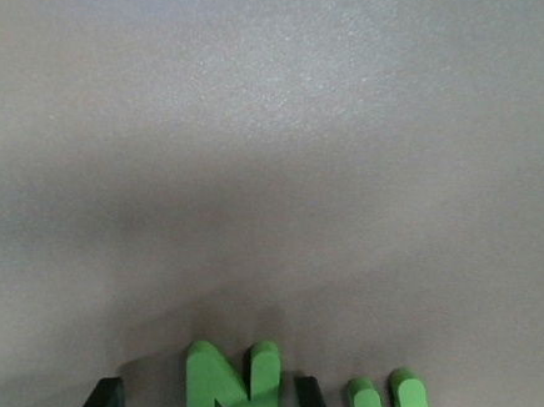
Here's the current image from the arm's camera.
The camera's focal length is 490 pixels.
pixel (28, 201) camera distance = 0.141 m
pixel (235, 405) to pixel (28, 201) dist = 0.090 m
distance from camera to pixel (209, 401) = 0.148 m
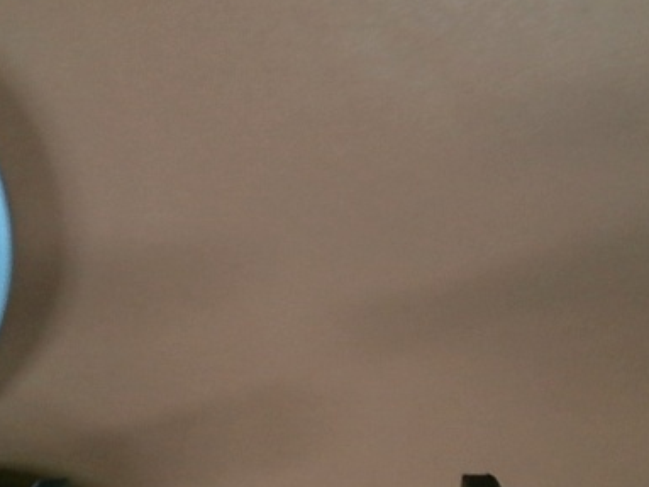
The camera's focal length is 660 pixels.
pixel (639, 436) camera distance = 0.334 m
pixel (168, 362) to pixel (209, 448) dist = 0.047 m
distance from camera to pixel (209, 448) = 0.309 m
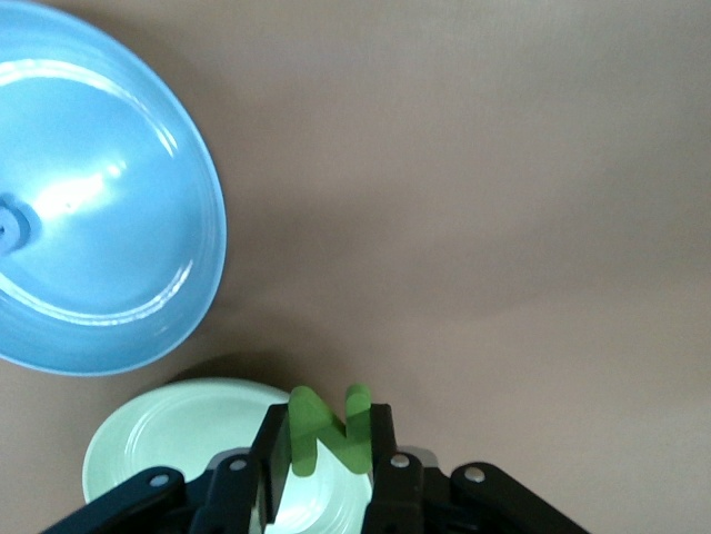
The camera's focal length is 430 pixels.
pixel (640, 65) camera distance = 0.217 m
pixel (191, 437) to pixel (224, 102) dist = 0.226 m
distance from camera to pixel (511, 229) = 0.248 m
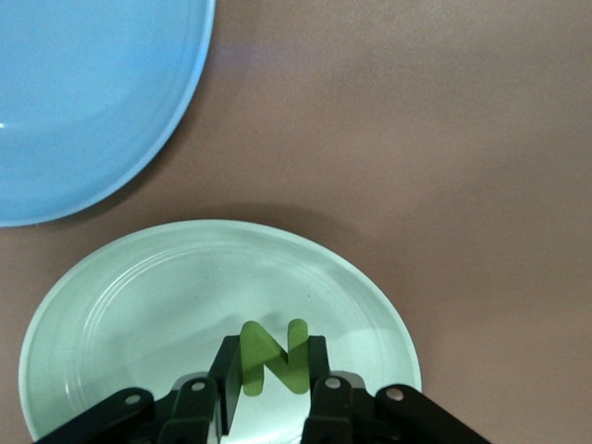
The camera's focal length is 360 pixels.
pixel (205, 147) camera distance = 0.172 m
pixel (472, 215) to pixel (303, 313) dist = 0.101 m
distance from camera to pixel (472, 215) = 0.183 m
